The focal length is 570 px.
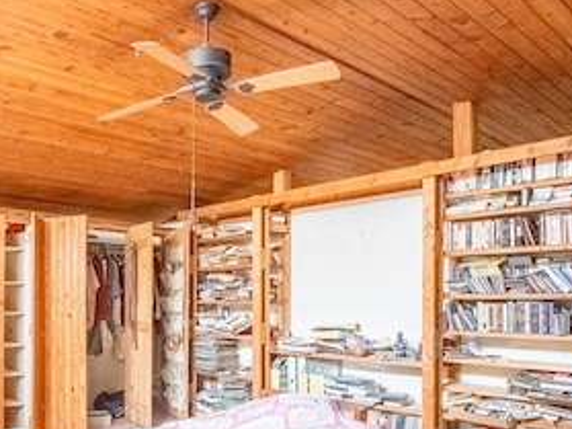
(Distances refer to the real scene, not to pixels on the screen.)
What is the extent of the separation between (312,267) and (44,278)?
2437 mm

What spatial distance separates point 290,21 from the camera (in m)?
3.28

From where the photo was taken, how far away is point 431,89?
4.29 m

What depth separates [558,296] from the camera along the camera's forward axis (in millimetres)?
3813

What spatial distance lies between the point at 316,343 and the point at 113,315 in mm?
2313

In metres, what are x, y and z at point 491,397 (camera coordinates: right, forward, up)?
(1.34, 4.01, -1.25)

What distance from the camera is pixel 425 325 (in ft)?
13.8

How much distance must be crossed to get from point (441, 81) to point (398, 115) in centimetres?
69

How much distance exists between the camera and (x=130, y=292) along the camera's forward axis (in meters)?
5.60

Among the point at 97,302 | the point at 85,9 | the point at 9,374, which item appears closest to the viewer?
the point at 85,9

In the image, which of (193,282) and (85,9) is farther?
(193,282)

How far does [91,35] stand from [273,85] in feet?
4.03

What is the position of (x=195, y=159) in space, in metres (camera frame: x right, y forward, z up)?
(-0.86, 5.35, 0.50)

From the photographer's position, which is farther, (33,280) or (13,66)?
(33,280)

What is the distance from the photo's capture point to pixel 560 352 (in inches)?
159

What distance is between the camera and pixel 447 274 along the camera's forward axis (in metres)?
4.31

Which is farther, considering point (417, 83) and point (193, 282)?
point (193, 282)

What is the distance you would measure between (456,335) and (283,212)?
6.09 feet

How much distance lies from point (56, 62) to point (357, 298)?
2892 millimetres

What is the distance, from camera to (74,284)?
482 cm

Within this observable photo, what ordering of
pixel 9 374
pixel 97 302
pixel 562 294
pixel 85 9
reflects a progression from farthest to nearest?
pixel 97 302 > pixel 9 374 > pixel 562 294 > pixel 85 9

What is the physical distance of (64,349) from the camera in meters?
4.74

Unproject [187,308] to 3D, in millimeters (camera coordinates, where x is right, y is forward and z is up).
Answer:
(-989, 5551, -946)
